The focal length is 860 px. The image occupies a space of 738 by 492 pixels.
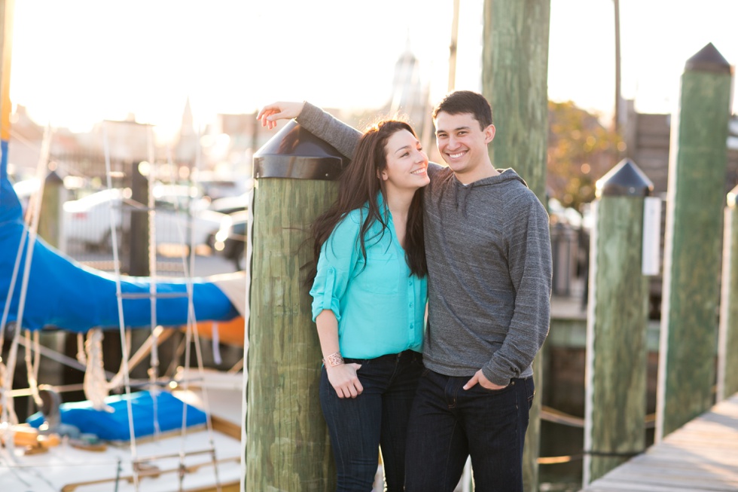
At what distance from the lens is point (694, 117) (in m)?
6.27

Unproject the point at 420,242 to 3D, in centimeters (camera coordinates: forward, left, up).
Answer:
(285, -17, 1)

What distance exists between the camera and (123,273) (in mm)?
11875

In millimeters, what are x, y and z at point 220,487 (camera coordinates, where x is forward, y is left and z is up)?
(5703, 989, -1607)

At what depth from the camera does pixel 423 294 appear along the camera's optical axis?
286 cm

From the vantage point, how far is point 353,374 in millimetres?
2670

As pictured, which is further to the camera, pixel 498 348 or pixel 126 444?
pixel 126 444

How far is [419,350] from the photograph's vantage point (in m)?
2.88

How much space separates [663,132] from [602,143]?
3.23 m

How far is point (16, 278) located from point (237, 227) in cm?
993

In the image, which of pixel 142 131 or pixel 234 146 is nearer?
pixel 142 131

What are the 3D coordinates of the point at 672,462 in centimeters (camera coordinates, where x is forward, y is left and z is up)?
(500, -177, -126)

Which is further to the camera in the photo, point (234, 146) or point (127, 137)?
point (234, 146)

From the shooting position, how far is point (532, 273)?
8.68ft

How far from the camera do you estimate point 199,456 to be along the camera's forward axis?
19.9 ft

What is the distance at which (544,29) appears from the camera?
12.5 feet

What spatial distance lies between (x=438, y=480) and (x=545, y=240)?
0.86 m

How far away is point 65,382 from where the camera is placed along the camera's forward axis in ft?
40.3

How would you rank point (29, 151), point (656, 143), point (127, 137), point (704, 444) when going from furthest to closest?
point (29, 151) → point (656, 143) → point (127, 137) → point (704, 444)

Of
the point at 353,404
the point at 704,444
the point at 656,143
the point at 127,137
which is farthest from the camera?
the point at 656,143

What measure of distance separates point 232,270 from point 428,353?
14237mm

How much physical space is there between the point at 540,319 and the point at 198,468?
3899 mm

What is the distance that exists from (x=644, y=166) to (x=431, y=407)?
1122 centimetres
